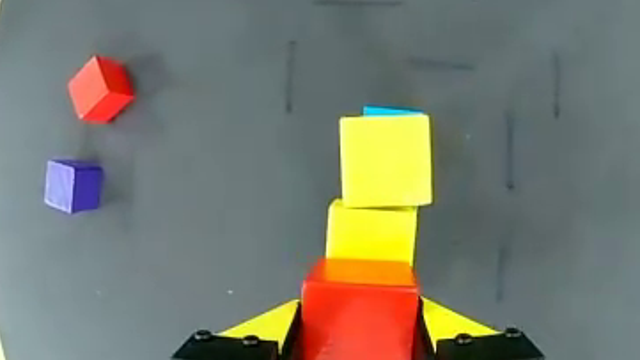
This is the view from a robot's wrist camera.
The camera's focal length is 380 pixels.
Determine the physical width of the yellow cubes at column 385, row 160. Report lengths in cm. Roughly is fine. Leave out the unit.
3
